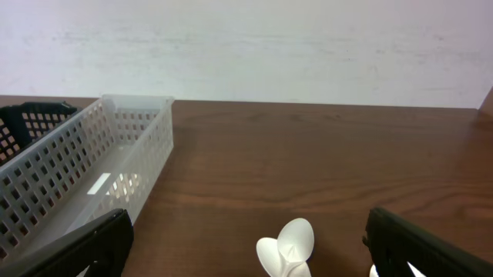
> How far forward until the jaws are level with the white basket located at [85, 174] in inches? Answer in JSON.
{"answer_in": 9.1}
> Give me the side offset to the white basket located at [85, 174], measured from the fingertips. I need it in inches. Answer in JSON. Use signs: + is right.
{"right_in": -9.1}
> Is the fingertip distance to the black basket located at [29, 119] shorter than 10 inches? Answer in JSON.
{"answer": false}
